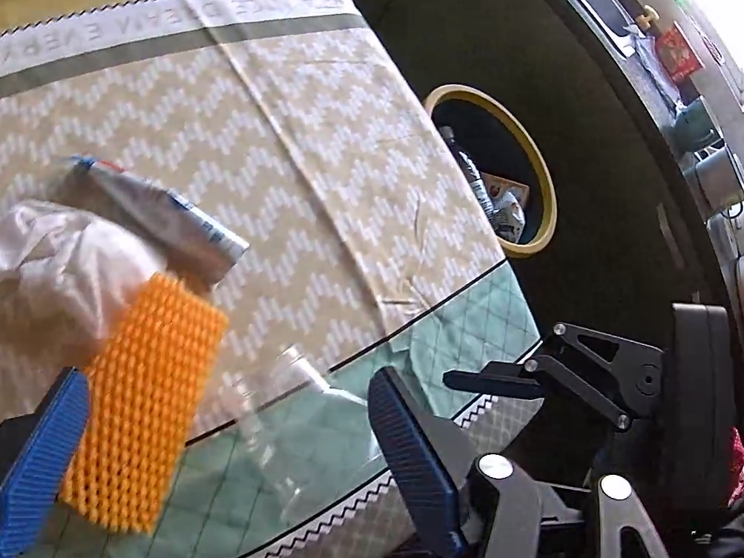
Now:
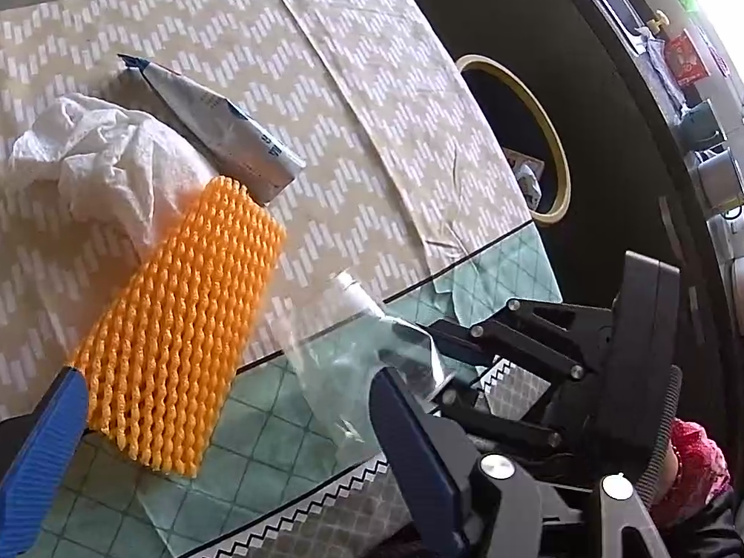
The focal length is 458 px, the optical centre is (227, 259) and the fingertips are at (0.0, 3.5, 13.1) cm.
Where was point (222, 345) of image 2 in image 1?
[168, 426]
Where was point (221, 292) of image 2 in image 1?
[164, 380]
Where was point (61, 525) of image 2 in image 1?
out of view
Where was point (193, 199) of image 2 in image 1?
[137, 296]
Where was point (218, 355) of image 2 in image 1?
[164, 434]
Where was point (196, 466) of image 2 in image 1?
[153, 526]
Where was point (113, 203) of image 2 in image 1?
[64, 306]
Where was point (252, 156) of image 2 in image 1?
[197, 243]
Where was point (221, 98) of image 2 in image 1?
[163, 190]
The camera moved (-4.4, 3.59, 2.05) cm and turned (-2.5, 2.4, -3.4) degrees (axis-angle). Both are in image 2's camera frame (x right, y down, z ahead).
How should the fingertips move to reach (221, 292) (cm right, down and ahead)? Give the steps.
Same point in image 1: (164, 380)
Lens distortion: small
Corrected for the turn = (164, 380) rotated by (2.5, -2.4, 3.4) degrees = (139, 355)
Shift in x = 139 - 221 = -82 px
Pixels from centre = 139 - 227 = -88 px
Depth = (focal length · move right - pixels from centre · move ahead) / shift = (458 · (-4.4) - (-88) · 2.05) / (-82) = (-2015.2 - (-180.4)) / (-82) = -1834.8 / (-82) = 22.4 cm
Right of the camera = (x - centre x) · depth / focal length = (221 - 227) · 22.4 / 458 = -0.3 cm
Down from the camera = (y - centre y) · depth / focal length = (292 - 259) · 22.4 / 458 = 1.6 cm
Offset = (right, down, depth) - fingertips = (-0.3, 1.6, 22.4) - (0.0, 3.5, 13.1) = (-0.3, -1.9, 9.3) cm
Between the fingers? no
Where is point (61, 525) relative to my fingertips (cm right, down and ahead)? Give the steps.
Same point in image 1: out of view, so can't triangulate
Depth by eye ≈ 19.2 cm
Right of the camera ≈ -8.4 cm
Down from the camera ≈ 13.5 cm
Offset = (right, down, depth) - fingertips = (-8.4, 13.5, 19.2) - (0.0, 3.5, 13.1) = (-8.4, 10.0, 6.1) cm
Between the fingers? no
